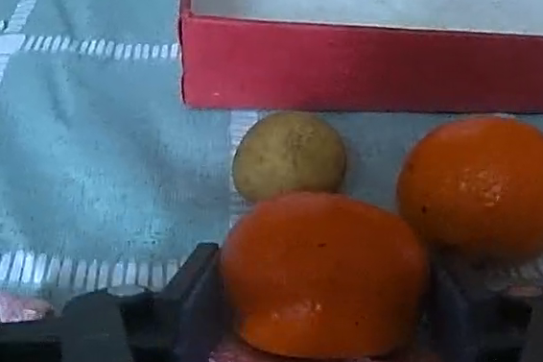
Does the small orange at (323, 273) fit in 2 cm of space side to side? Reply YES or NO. NO
